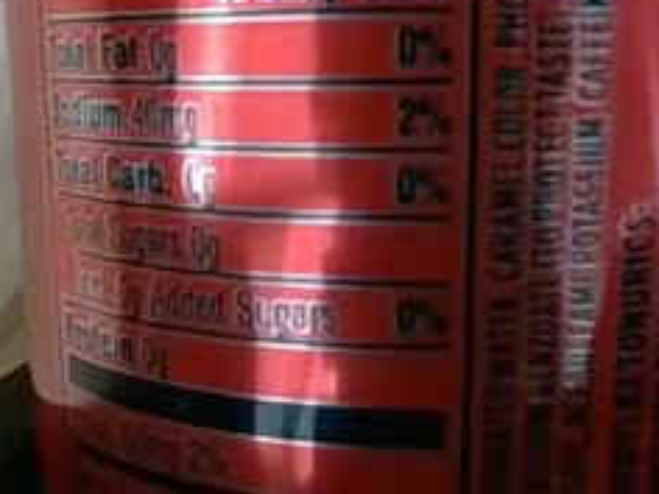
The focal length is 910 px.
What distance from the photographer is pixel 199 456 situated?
0.220ft

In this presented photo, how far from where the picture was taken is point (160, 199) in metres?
0.07

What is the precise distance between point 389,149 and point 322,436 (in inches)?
0.81

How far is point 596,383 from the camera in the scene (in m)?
0.06

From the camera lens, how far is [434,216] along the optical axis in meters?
0.06

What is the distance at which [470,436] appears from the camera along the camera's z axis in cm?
6.3

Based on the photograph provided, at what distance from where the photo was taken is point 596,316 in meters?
0.06

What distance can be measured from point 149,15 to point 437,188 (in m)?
0.02

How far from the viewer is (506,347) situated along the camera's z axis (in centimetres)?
6.2

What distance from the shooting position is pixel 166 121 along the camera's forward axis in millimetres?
64

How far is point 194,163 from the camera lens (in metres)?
0.06

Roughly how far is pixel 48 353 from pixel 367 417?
29mm

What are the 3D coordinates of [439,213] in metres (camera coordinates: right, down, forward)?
(0.007, -0.002, 0.061)

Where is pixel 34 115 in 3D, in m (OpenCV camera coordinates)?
(-0.024, -0.011, 0.073)

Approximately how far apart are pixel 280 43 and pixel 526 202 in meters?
0.02

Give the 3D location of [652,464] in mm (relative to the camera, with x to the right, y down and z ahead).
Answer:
(24, 16, 67)

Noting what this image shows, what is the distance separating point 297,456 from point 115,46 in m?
0.03
